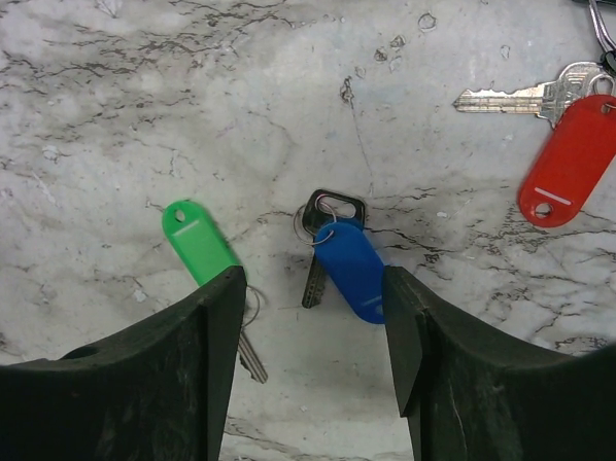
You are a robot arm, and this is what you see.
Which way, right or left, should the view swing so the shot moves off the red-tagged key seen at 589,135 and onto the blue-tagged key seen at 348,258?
left
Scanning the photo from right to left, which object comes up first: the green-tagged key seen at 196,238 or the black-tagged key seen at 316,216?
the black-tagged key
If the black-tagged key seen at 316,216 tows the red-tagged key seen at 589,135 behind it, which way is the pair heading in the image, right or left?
left
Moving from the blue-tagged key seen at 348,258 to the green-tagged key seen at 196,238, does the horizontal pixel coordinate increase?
no
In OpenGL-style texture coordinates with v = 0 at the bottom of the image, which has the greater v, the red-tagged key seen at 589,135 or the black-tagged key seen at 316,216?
the red-tagged key
